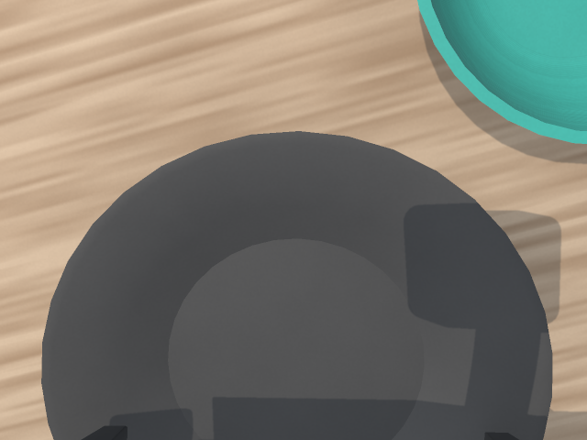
- What's the z-distance of the surface at (258, 392) from the camera?
A. 8.1 centimetres
B. 4.0 centimetres
C. 16.2 centimetres
D. 2.0 centimetres
- C.
- Checking: how far is the surface at (434, 361) from my camera right now?
A. 15.7 centimetres
B. 32.5 centimetres
- A.
- Judge whether the surface at (524, 193) lies more than 25 centimetres away from the camera.
A. No
B. Yes
- A.
- Measure the straight-line distance from the surface at (581, 66) to the surface at (434, 361).
A. 9.4 centimetres
B. 16.6 centimetres
C. 5.3 centimetres
D. 3.0 centimetres
- A.
- The surface at (204, 41) from the plate at (296, 304), distance?
A. 2.0 centimetres
B. 8.2 centimetres
C. 4.0 centimetres
- B.
- From this vantage point, how far off is the plate at (296, 304)?
A. 8.3 centimetres
B. 29.6 centimetres
C. 4.4 centimetres
D. 15.7 centimetres
- D.
- The surface at (101, 148): more than 8 centimetres from the lens or not?
A. No
B. Yes
- B.
- Where along the depth axis is the surface at (204, 41), counting from the camera?
A. 14.8 centimetres
B. 8.1 centimetres
- A.
